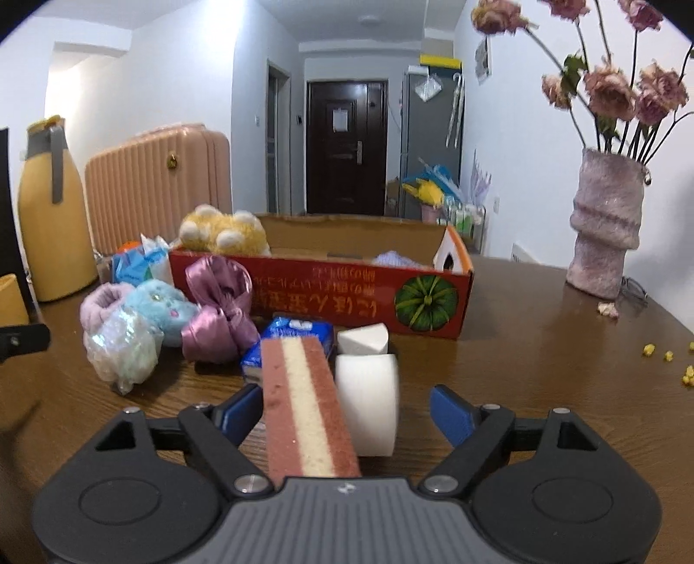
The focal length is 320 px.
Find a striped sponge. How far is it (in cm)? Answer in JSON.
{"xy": [303, 403], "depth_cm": 11.6}
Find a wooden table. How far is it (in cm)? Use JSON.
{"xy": [542, 368], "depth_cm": 26.0}
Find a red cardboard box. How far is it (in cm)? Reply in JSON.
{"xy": [325, 295], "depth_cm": 30.9}
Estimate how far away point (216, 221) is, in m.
0.32
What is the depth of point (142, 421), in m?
0.08
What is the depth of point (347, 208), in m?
4.65
